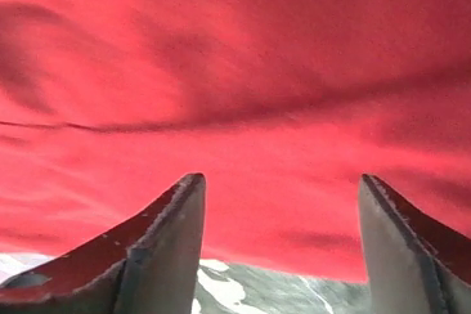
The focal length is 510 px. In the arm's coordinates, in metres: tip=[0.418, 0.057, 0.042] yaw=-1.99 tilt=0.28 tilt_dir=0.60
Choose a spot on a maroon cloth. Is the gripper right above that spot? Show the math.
Maroon cloth: at (282, 0)
Where the gripper would land: (303, 114)
Offset right in the picture ≈ -0.007 m
Offset up in the picture ≈ 0.044 m
Picture right, in the arm's axes = (cos(yaw), sin(yaw)) = (cos(-1.99), sin(-1.99)) = (-0.407, -0.913)
Picture up, in the arm's axes = (-sin(yaw), cos(yaw)) = (0.913, -0.407)
Move = offset right × picture right + offset up × picture up = -0.007 × (-0.407, -0.913) + 0.044 × (0.913, -0.407) = (0.043, -0.012) m
Target = tip + move = (0.418, 0.057) + (0.043, -0.012) = (0.461, 0.045) m
Distance to move = √(0.043² + (-0.012)²) = 0.045 m
Lined up (within 0.02 m)? 0.045 ≥ 0.02, so no
